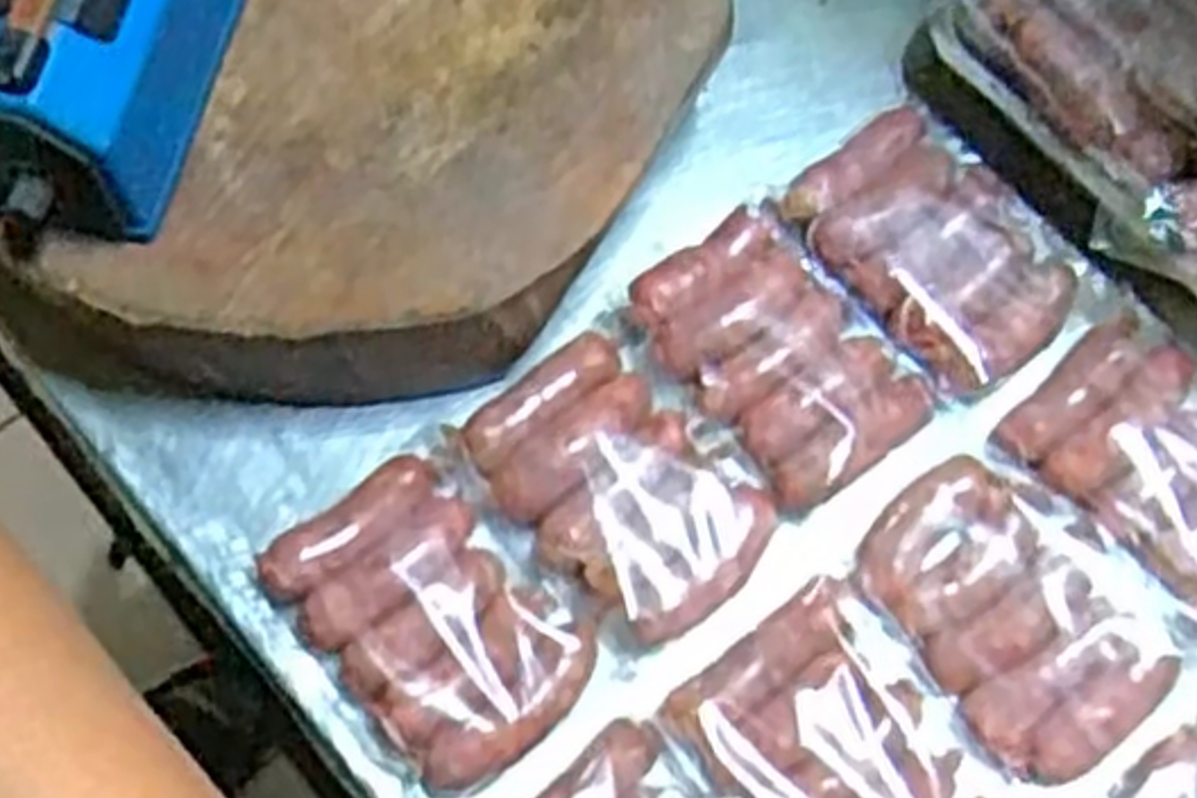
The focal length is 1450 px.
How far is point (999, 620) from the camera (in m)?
0.59
